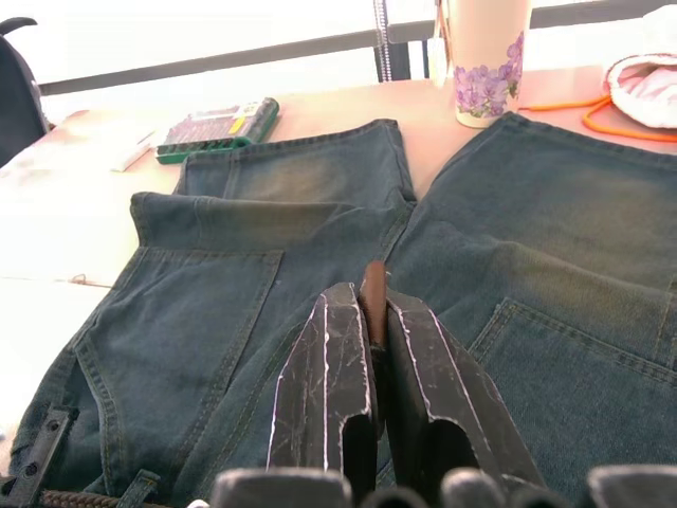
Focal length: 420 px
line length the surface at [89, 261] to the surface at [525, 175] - 43.2 cm
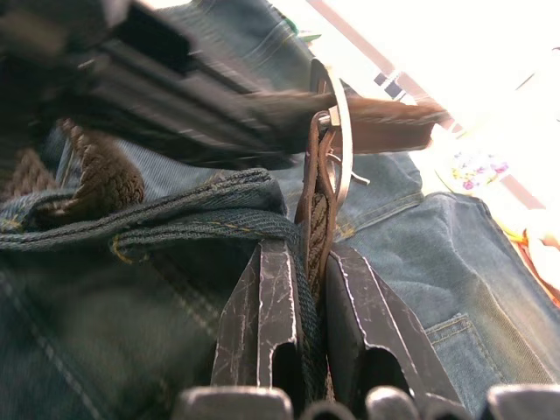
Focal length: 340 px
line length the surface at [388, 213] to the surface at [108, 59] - 23.1 cm
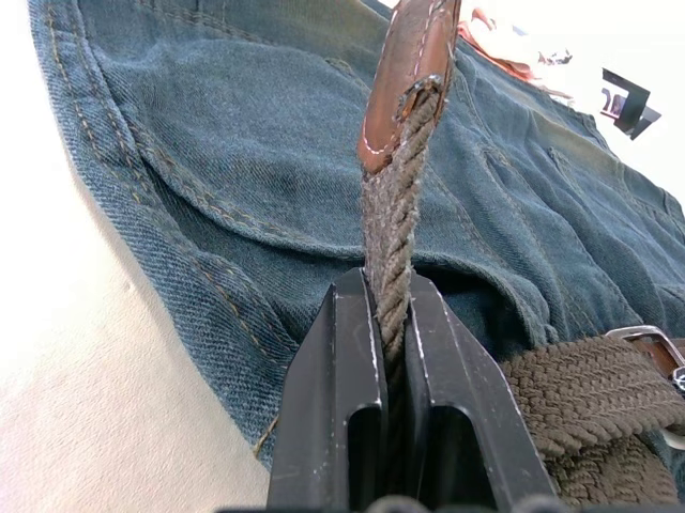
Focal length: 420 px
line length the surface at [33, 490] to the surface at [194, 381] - 3.2 cm
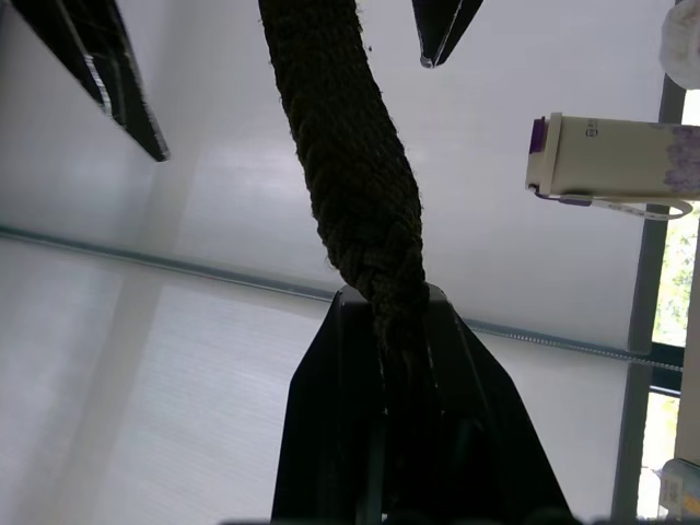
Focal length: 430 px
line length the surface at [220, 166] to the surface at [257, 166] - 10.4 cm
